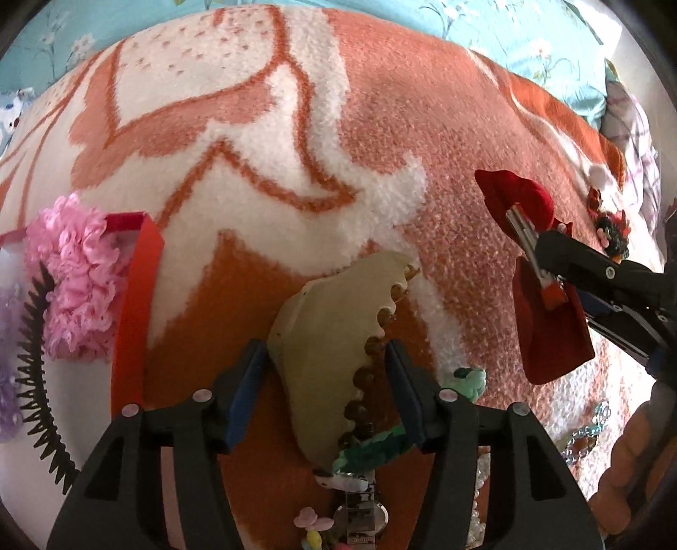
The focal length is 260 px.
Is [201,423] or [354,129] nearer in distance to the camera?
[201,423]

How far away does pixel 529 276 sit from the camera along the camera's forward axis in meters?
0.095

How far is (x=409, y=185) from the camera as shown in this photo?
17.2 cm

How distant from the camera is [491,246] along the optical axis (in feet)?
0.496

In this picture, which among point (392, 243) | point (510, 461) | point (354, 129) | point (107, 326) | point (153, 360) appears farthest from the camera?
point (354, 129)

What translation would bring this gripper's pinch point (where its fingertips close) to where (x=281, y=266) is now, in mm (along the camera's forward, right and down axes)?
(13, -24, -41)

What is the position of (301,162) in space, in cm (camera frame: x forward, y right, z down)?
(17.2, -1.7, -8.1)

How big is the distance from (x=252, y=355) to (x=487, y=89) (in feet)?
1.277

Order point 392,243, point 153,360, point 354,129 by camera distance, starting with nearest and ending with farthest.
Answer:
point 153,360, point 392,243, point 354,129

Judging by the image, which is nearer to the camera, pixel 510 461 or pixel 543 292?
pixel 510 461

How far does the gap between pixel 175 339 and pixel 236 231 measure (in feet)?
0.226

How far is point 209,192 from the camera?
0.147 m

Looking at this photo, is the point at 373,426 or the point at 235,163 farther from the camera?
the point at 235,163

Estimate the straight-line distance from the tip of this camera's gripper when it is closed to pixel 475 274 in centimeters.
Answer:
10.2

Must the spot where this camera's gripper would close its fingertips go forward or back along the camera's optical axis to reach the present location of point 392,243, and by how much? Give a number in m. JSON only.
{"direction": "forward", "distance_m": 0.027}

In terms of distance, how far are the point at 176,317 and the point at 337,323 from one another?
8.1 cm

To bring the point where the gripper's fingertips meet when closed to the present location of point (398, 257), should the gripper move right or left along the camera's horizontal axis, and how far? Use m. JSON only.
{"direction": "right", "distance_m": 0.035}

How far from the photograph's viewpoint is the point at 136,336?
0.094 m

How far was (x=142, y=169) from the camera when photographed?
0.469 feet

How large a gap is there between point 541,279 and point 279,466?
0.150 m

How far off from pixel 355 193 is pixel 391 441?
0.483 feet

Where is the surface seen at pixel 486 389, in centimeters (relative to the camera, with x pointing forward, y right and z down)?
(11.4, 8.9, 6.2)

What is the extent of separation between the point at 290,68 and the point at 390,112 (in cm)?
10.8

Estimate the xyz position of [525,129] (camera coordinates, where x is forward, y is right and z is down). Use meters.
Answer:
(0.208, 0.243, -0.179)

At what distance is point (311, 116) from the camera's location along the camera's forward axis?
0.613 ft

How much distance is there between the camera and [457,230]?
15.7cm

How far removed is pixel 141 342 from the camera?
0.100 m
